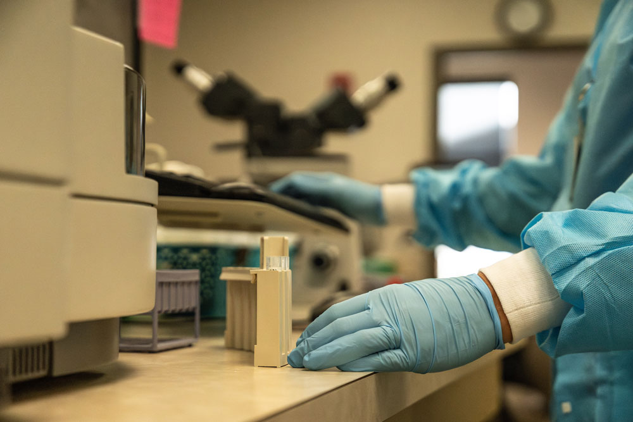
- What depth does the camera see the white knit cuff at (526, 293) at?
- 682 mm
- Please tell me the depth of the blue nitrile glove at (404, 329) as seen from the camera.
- 629 mm
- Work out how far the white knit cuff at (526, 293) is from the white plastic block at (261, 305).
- 223 mm
